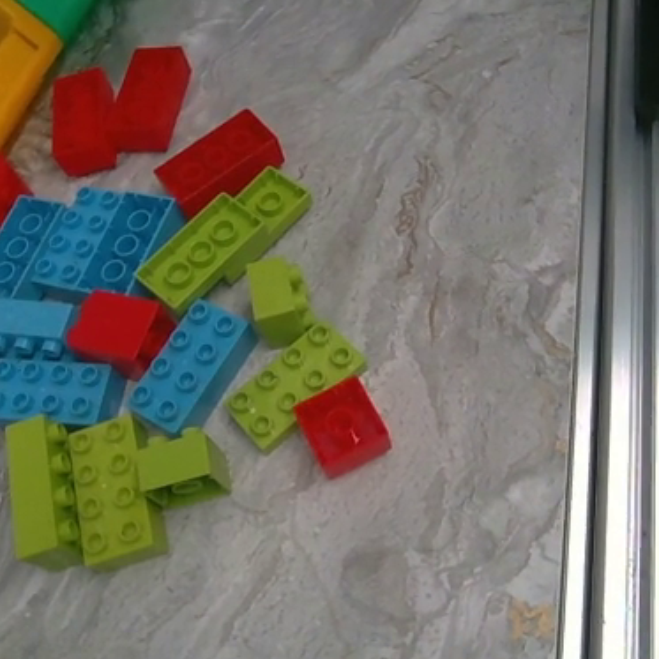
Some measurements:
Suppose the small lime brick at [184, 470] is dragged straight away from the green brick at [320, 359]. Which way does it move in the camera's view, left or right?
left

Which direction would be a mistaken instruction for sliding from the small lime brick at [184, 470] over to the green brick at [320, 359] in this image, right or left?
left

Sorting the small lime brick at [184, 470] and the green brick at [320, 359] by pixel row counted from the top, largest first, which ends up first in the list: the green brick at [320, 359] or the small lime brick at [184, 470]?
the small lime brick

